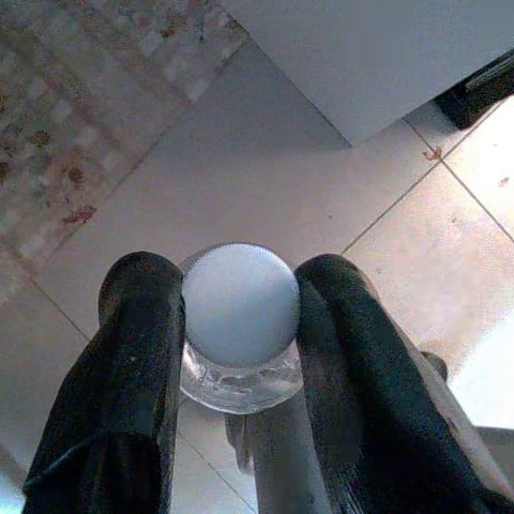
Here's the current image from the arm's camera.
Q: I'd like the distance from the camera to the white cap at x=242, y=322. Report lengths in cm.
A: 9.4 centimeters
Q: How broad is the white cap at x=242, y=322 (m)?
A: 0.025 meters
